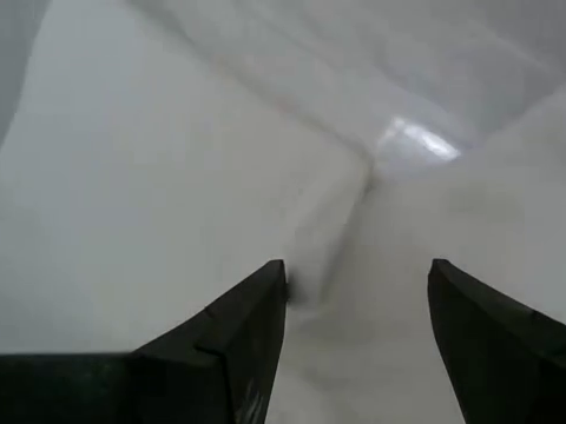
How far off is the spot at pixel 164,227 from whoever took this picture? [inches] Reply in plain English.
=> 6.5 inches, roughly.
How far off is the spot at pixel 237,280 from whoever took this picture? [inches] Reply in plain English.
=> 6.0 inches, roughly.
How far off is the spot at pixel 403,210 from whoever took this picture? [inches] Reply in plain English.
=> 5.4 inches, roughly.
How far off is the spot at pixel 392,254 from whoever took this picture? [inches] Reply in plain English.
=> 5.4 inches, roughly.
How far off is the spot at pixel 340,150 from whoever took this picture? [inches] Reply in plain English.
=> 5.6 inches, roughly.
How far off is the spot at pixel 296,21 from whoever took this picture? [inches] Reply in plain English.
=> 5.9 inches, roughly.
